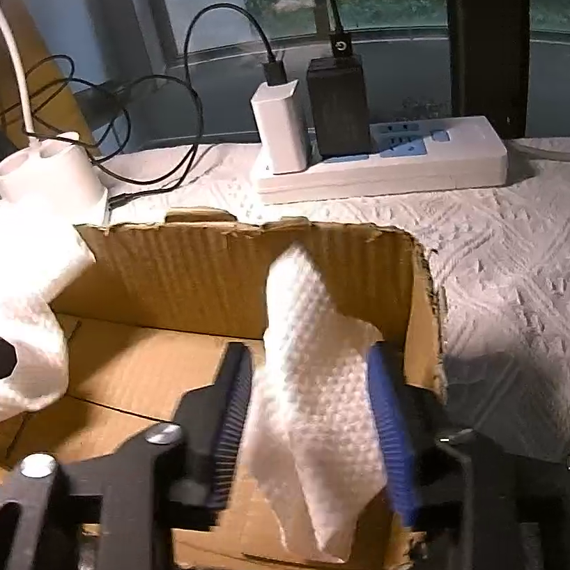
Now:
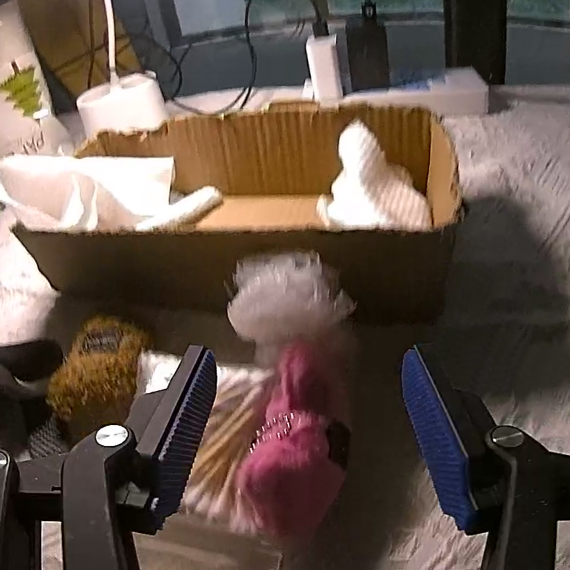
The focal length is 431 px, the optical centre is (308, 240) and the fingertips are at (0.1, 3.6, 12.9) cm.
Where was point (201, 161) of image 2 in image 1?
[97, 283]
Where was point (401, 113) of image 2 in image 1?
[363, 237]
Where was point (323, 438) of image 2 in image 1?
out of view
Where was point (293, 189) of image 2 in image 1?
[215, 330]
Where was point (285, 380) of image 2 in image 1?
out of view
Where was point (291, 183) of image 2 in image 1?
[212, 323]
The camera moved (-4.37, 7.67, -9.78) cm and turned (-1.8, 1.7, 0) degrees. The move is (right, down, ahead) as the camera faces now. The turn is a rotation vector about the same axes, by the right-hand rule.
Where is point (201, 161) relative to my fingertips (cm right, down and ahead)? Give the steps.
Match in image 1: (97, 283)
Lens distortion: too large to triangulate
Estimated depth ≈ 31.5 cm
Right of the camera ≈ -8.1 cm
Down from the camera ≈ -6.0 cm
From the fingertips = (right, down, depth) - fingertips = (-8.1, -6.0, 31.5) - (0.1, 3.6, 12.9) = (-8.2, -9.6, 18.6) cm
Between the fingers? no
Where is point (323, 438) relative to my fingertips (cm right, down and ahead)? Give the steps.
Match in image 1: out of view, so can't triangulate
Estimated depth ≈ 14.0 cm
Right of the camera ≈ 0.5 cm
Down from the camera ≈ 7.0 cm
From the fingertips = (right, down, depth) - fingertips = (0.5, 7.0, 14.0) - (0.1, 3.6, 12.9) = (0.4, 3.4, 1.1) cm
Between the fingers? no
